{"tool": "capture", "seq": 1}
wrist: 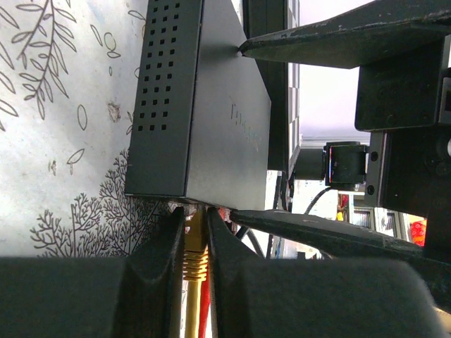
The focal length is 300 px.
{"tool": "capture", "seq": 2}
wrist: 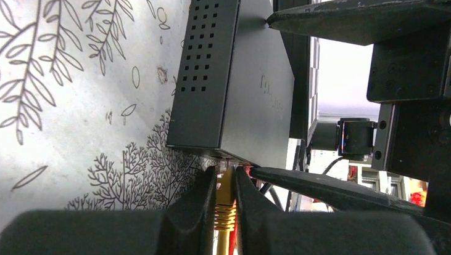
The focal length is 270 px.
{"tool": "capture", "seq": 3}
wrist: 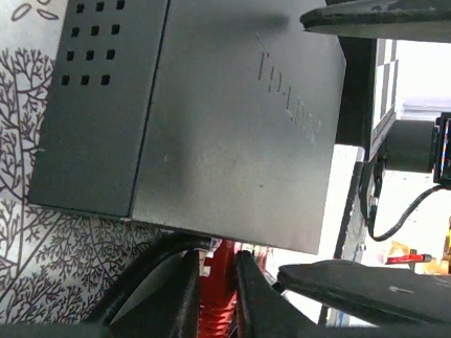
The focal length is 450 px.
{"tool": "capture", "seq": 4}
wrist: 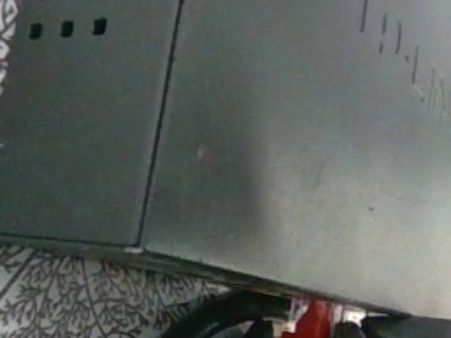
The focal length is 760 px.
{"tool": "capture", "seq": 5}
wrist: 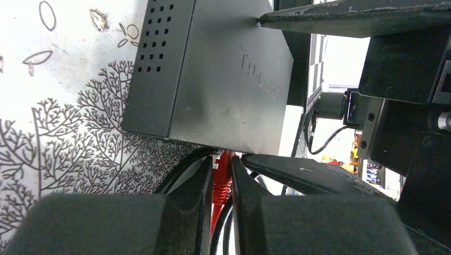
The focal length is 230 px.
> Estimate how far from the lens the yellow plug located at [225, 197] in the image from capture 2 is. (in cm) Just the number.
13.4
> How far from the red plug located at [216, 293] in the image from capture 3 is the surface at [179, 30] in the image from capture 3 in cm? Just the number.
8.1
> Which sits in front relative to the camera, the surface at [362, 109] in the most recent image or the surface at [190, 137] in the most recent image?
surface at [190, 137] in the most recent image
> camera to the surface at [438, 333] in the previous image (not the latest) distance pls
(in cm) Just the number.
15.0
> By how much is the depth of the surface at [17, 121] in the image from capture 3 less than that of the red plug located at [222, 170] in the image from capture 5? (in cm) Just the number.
5.7
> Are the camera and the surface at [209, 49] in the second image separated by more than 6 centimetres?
Yes.
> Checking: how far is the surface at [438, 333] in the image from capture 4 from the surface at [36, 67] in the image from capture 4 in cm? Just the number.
9.9
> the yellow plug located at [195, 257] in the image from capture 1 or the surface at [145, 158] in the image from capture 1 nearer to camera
surface at [145, 158] in the image from capture 1
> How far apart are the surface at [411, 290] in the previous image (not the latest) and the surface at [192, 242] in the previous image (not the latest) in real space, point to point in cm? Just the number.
8.3
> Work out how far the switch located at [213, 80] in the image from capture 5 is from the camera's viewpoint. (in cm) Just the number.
9.8
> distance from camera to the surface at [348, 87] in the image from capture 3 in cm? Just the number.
25.3
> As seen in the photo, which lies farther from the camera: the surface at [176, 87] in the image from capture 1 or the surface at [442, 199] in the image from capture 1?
surface at [442, 199] in the image from capture 1
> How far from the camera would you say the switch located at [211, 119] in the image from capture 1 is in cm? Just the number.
12.6
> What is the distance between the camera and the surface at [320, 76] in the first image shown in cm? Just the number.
81.1
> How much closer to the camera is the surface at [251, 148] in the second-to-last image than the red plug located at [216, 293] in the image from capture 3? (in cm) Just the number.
4.0
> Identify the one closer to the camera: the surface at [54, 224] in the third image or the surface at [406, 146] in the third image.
surface at [54, 224] in the third image
